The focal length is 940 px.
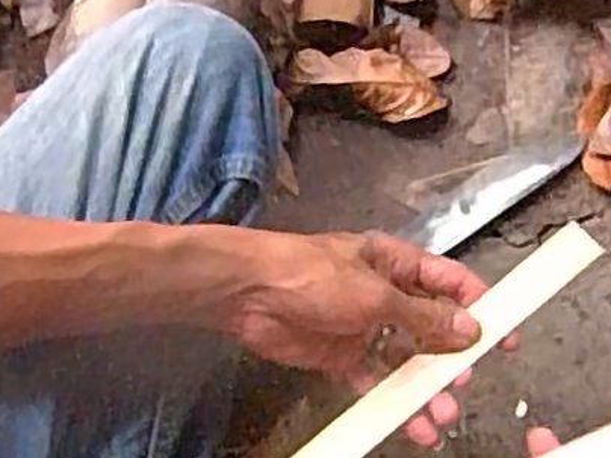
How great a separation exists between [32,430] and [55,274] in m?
0.086

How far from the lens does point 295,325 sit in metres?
0.472

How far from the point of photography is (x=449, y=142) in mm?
730

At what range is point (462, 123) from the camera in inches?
29.00

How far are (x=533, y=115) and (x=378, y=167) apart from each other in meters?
0.127

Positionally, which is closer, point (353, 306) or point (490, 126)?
point (353, 306)

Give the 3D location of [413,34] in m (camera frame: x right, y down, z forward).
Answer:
(0.084, -0.152, 0.736)

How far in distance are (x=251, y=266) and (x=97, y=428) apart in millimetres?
115

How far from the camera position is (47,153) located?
0.472 meters

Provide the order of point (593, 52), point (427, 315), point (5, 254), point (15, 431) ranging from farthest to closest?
point (593, 52)
point (427, 315)
point (15, 431)
point (5, 254)

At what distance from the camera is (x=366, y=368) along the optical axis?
0.513 metres

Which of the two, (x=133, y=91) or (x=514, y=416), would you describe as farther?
(x=514, y=416)

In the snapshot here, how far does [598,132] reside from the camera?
2.353 feet

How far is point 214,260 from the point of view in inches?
17.70

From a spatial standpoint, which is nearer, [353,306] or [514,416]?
[353,306]

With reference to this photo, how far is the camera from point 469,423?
0.663 m

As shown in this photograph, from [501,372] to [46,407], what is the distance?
34.6cm

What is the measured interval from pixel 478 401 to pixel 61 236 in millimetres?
361

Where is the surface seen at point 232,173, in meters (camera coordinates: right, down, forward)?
(-0.038, -0.029, 0.489)

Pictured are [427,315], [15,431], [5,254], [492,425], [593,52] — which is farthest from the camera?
[593,52]

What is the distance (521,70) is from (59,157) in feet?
1.327

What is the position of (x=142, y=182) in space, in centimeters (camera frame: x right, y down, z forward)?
(-8.2, -2.4, 47.4)

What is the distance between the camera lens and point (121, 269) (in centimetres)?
42.8
